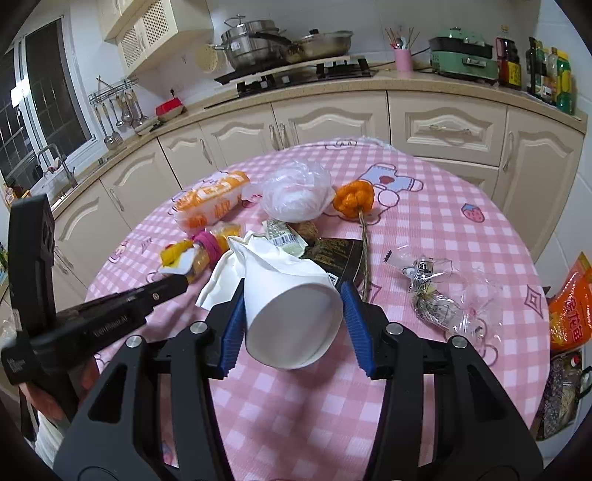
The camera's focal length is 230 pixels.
Measure how far point <131, 133> and point <266, 106> are from each other. I need it in m. Return JSON. -> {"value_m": 1.356}
Please estimate how far point <423, 219> lies from point <399, 238>. I need it in m. Return JSON. -> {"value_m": 0.039}
I'd like the distance from the camera to point <423, 219>. I need it in m. Return JSON. -> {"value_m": 0.207}
How far off is point <313, 213> from point <183, 316>? I need it in m. Return JSON. -> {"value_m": 0.154}
From the camera, how far is point <313, 213>? I need it in m. Return JSON. -> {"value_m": 0.202}
is point <183, 316> behind point <266, 106> depth-wise
Return JSON. -> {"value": false}
